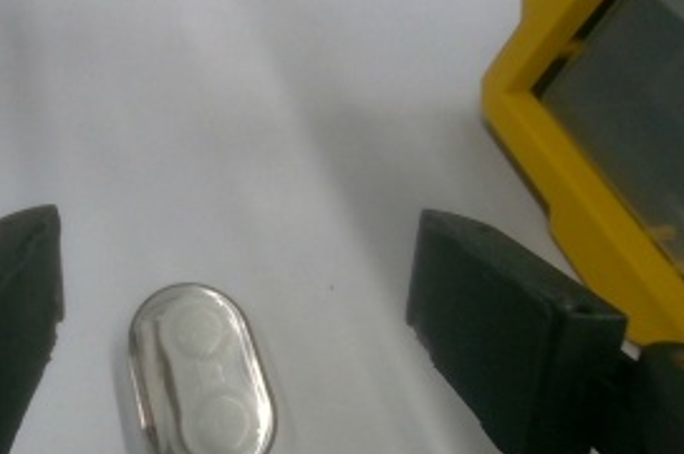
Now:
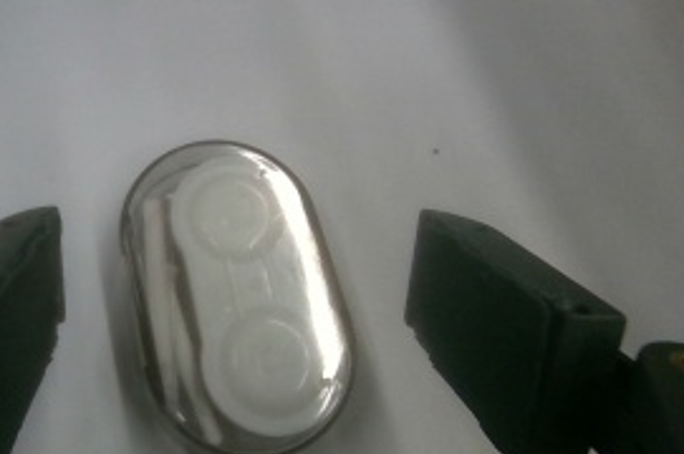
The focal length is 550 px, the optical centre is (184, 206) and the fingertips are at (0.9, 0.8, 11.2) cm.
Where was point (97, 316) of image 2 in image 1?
[110, 401]
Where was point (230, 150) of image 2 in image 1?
[197, 289]
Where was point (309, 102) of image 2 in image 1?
[248, 256]
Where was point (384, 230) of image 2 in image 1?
[298, 339]
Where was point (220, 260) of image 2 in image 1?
[192, 359]
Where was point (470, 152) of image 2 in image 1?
[354, 287]
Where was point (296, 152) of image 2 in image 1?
[240, 291]
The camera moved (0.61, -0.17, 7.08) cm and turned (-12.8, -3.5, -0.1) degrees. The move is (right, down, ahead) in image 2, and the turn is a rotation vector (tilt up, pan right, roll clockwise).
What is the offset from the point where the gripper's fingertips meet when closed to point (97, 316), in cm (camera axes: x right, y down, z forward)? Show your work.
Match in image 1: (110, 401)
Lens distortion: small
Without the rotation = (110, 401) rotated by (12.8, 3.5, 0.1) degrees = (147, 270)
Parallax in x = 147 - 97 = 50 px
Pixels from centre = 147 - 184 = -37 px
Depth = (focal length * move right - pixels from centre * move ahead) / parallax = (550 * 0.61 - (-37) * 7.08) / 50 = (335.5 - (-261.96)) / 50 = 597.46 / 50 = 11.9 cm
Right of the camera = (x - centre x) * depth / focal length = (97 - 184) * 11.9 / 550 = -1.9 cm
Down from the camera = (y - centre y) * depth / focal length = (316 - 206) * 11.9 / 550 = 2.4 cm
From the fingertips = (right, down, depth) - fingertips = (-1.9, 2.4, 11.9) - (0.9, 0.8, 11.2) = (-2.8, 1.6, 0.7) cm
Would the fingertips close on that exact spot? maybe
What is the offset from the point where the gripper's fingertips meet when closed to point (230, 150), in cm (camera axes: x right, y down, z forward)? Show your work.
Match in image 1: (197, 289)
Lens distortion: small
Without the rotation = (197, 289) rotated by (12.8, 3.5, 0.1) degrees = (231, 166)
Parallax in y = 166 - 150 = 16 px
Pixels from centre = 166 - 206 = -40 px
Depth = (focal length * move down - pixels from centre * move ahead) / parallax = (550 * (-0.17) - (-40) * 7.08) / 16 = (-93.5 - (-283.2)) / 16 = 189.7 / 16 = 11.9 cm
Right of the camera = (x - centre x) * depth / focal length = (230 - 184) * 11.9 / 550 = 1.0 cm
Down from the camera = (y - centre y) * depth / focal length = (150 - 206) * 11.9 / 550 = -1.2 cm
From the fingertips = (right, down, depth) - fingertips = (1.0, -1.2, 11.9) - (0.9, 0.8, 11.2) = (0.1, -2.0, 0.7) cm
Would the fingertips close on that exact spot? maybe
